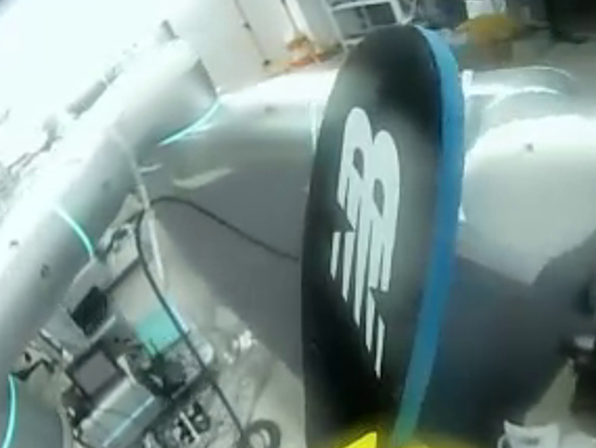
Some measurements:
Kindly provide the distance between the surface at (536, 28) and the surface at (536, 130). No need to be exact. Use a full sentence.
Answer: The straight-line distance between the surface at (536, 28) and the surface at (536, 130) is 377 cm.
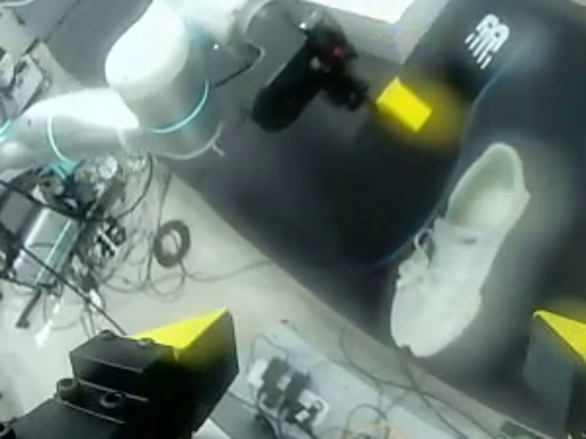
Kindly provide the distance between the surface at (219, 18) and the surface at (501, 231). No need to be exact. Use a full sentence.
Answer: The straight-line distance between the surface at (219, 18) and the surface at (501, 231) is 42 cm.
